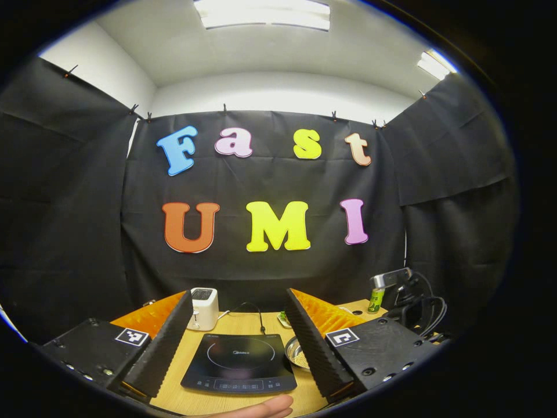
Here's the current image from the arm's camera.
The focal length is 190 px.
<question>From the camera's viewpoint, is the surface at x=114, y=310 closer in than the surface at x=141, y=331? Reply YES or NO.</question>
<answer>NO</answer>
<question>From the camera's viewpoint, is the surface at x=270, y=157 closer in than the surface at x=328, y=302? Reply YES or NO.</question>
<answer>NO</answer>
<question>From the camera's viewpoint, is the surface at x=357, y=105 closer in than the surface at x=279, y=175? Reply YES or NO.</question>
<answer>NO</answer>
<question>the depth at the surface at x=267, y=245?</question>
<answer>From where the picture was taken, the surface at x=267, y=245 is about 96.2 cm away.</answer>
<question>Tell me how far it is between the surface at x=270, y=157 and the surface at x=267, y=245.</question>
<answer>distance from the surface at x=270, y=157 to the surface at x=267, y=245 is roughly 58.9 cm</answer>
